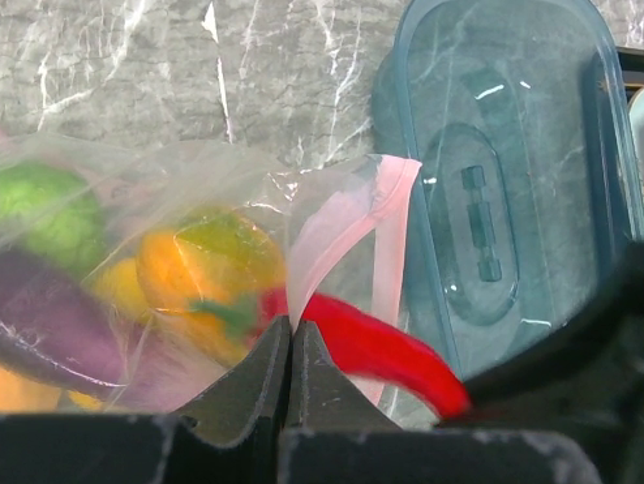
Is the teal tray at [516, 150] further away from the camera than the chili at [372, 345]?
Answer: yes
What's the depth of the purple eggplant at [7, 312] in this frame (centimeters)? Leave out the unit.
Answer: 20.8
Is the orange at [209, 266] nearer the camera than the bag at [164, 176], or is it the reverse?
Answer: orange
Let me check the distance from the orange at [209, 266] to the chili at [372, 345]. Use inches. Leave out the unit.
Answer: 3.0
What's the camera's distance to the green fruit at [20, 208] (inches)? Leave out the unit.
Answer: 10.5
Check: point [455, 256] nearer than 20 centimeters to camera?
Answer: no
